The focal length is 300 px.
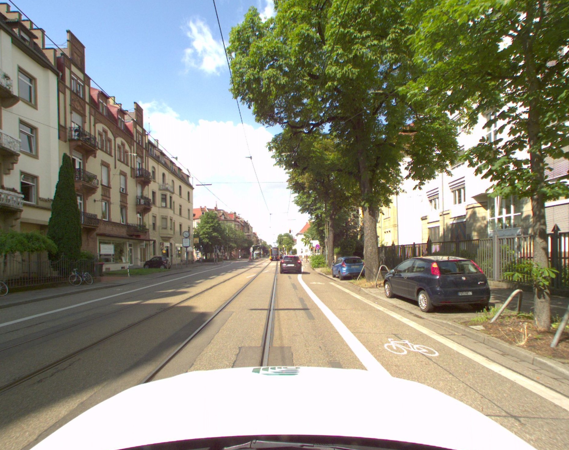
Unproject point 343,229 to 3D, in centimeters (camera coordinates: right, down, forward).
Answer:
(785, 77, 4062)

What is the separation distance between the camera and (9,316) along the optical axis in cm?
772

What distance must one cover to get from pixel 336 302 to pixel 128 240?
3103cm

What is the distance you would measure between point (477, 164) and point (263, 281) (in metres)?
12.7

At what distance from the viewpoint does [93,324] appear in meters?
6.46

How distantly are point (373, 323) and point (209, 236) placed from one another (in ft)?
238

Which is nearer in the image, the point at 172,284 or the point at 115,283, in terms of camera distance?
the point at 172,284

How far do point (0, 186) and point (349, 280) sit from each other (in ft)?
69.0

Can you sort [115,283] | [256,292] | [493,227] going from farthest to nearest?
[493,227]
[115,283]
[256,292]

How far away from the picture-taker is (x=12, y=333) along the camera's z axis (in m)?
5.69

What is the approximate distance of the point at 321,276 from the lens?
2178 centimetres

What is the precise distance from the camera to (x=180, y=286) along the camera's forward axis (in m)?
15.1

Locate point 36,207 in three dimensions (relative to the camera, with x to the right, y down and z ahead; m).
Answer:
(-17.40, -1.21, 20.21)

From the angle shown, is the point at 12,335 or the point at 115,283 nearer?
the point at 12,335

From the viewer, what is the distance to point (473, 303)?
27.2 feet

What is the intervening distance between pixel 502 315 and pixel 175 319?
734 centimetres

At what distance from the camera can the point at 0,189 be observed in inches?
651

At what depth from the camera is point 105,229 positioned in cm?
2904

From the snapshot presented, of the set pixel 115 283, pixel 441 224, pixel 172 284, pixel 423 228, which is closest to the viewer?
pixel 172 284

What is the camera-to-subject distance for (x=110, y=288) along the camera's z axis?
49.0 ft

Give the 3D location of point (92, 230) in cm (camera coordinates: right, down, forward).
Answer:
(-1736, 51, 2601)

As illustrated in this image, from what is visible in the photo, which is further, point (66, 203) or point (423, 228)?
point (423, 228)

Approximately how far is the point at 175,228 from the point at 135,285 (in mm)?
34700
